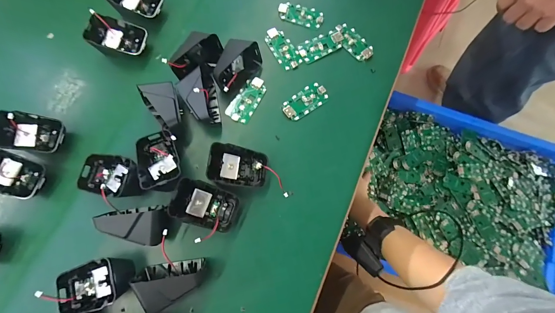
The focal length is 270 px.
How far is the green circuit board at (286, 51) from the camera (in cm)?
37.1
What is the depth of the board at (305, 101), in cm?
35.2
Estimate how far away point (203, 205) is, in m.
0.273
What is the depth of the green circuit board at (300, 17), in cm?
38.8
